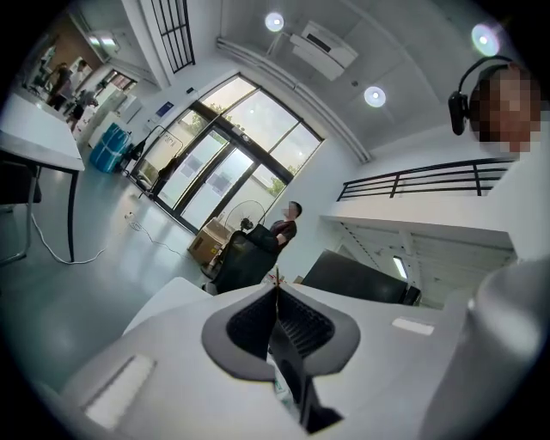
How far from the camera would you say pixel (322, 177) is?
Roughly 333.3 centimeters from the viewpoint.

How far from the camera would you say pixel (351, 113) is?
Roughly 293.4 centimeters from the viewpoint.

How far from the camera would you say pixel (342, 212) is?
Roughly 270.2 centimeters from the viewpoint.

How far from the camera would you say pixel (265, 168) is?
Roughly 323.3 centimeters from the viewpoint.

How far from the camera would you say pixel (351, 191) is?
Roughly 310.5 centimeters from the viewpoint.

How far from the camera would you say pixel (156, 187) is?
Roughly 244.5 centimeters from the viewpoint.

